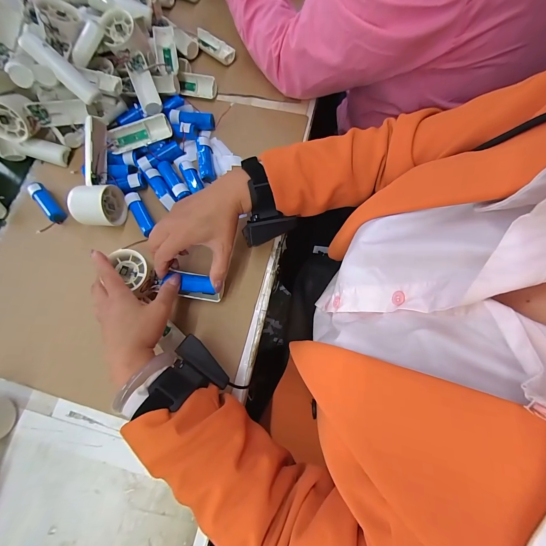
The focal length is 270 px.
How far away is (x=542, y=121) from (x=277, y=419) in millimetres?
491

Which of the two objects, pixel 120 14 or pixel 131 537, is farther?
pixel 120 14

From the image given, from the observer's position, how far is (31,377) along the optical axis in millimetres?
362

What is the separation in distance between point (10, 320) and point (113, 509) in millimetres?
286

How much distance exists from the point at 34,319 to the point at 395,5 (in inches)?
22.83

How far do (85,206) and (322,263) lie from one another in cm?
37.0

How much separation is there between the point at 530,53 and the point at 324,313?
1.236 feet

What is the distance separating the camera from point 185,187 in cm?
40.0

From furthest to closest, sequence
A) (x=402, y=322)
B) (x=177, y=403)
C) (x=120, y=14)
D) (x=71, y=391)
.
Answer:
(x=120, y=14) → (x=71, y=391) → (x=177, y=403) → (x=402, y=322)

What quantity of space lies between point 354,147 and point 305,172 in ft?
0.215

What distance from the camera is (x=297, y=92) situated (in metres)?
0.409

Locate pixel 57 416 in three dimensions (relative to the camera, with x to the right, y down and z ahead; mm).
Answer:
(-280, 187, 348)

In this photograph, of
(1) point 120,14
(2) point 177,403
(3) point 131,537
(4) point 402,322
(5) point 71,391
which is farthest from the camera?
(1) point 120,14

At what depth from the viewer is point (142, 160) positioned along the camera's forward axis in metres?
0.415

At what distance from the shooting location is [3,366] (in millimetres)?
363

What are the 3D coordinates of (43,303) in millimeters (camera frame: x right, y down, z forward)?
(-333, 44, 389)

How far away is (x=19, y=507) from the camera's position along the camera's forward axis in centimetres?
32.4

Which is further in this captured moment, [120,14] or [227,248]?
[120,14]

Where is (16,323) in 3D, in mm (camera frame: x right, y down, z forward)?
(-361, 71, 378)

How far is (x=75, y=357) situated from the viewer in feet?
1.224

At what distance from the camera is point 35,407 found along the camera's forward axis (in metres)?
0.353

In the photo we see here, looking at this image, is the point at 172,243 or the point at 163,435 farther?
the point at 172,243

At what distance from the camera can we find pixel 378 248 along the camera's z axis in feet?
0.734
